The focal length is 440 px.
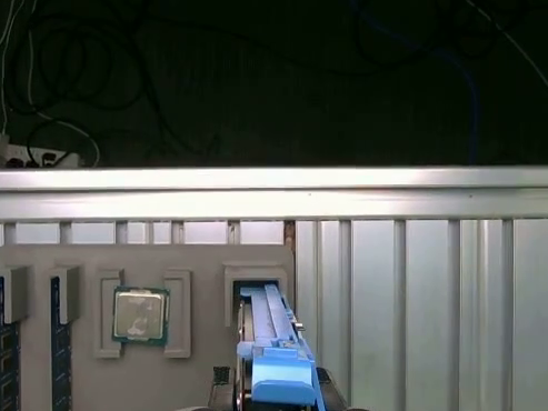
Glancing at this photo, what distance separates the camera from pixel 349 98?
1.163 meters

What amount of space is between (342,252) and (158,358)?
15.0 centimetres

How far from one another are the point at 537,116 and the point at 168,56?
98.5 centimetres

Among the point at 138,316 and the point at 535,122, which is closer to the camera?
the point at 138,316

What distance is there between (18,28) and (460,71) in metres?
1.163

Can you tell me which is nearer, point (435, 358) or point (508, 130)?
point (435, 358)

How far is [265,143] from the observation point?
3.758 ft

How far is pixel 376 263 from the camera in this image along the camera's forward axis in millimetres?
320

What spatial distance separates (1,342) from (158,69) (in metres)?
0.974

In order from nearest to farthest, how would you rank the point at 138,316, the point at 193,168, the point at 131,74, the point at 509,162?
the point at 138,316 → the point at 193,168 → the point at 131,74 → the point at 509,162

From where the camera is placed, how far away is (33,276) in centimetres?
29.1

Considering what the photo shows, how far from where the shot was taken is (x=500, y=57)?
1.194 metres

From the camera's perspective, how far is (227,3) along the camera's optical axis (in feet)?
3.737

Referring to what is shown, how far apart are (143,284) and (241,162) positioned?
2.829 feet

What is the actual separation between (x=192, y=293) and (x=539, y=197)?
0.260 meters

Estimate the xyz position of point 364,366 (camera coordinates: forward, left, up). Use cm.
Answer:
(31.8, -6.5, -11.6)

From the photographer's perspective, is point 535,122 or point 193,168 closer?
point 193,168

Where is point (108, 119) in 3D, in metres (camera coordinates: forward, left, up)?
(1.122, 0.430, 0.224)

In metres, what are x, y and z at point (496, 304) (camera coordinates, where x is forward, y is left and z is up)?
(0.326, -0.162, -0.073)

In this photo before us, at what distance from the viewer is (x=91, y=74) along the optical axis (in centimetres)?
112.0

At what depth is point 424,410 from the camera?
0.321 m

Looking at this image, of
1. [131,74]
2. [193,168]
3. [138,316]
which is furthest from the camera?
[131,74]

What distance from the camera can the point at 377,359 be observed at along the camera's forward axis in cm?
31.9
